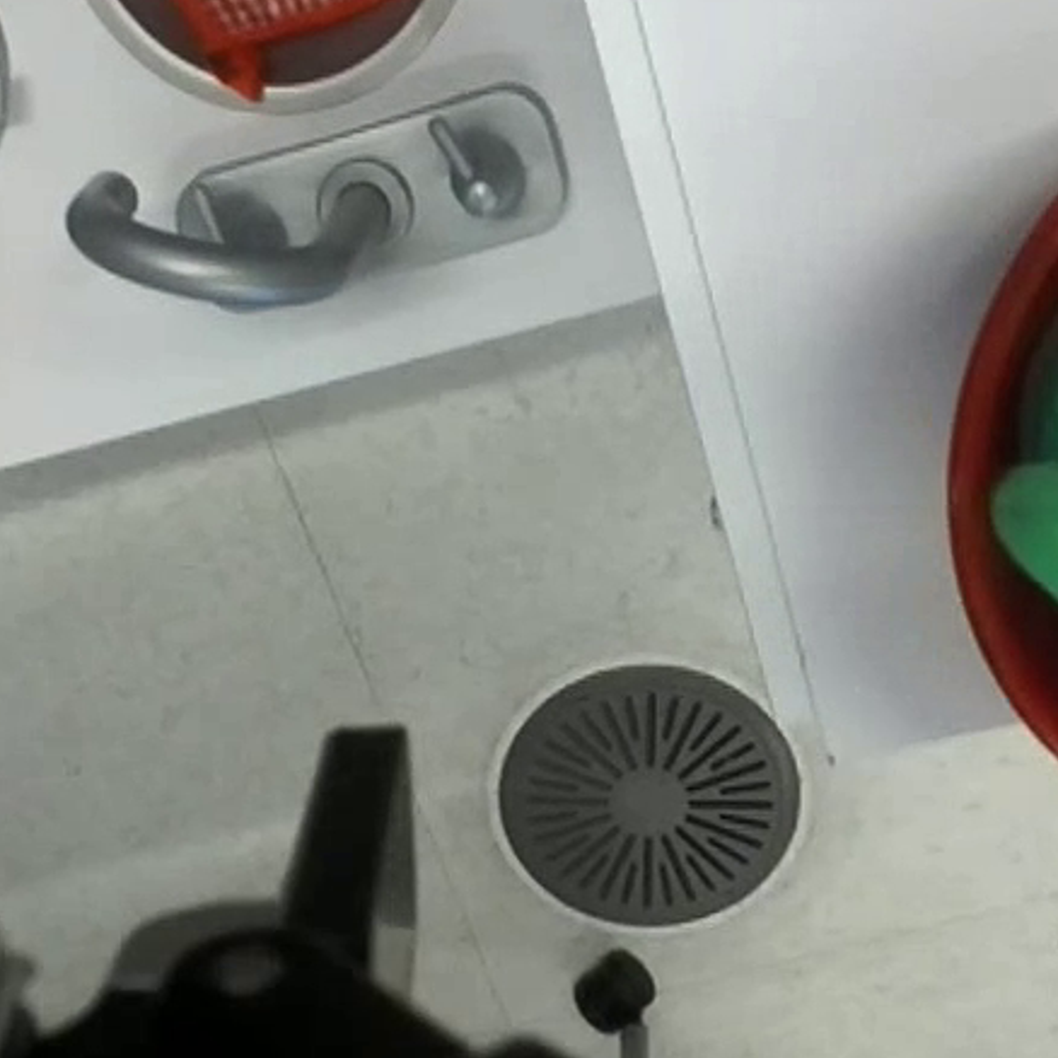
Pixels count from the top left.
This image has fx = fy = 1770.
Query: With +z pointing forward from the camera, does the grey faucet have the greater z coordinate compared with the floor drain?
Result: no
Query: If the image is given a quarter turn clockwise, would the grey faucet end up below or above the floor drain?
Result: above
Query: Rotate this image 180 degrees: would the floor drain then appear higher than the grey faucet?
Result: yes
Query: If the wrist camera rolled 180 degrees about its lens axis, on which side of the grey faucet would the floor drain appear, left or right?
Result: left
Query: If pixels are streamed from the bottom row upward, does the floor drain arrive before the grey faucet?
Result: yes
